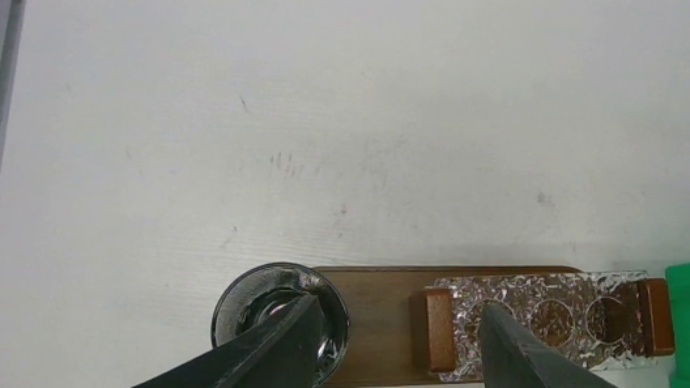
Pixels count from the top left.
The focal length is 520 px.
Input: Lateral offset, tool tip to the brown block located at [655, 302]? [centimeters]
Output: 18.5 right
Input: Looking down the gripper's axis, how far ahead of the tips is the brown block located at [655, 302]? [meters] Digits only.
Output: 0.138
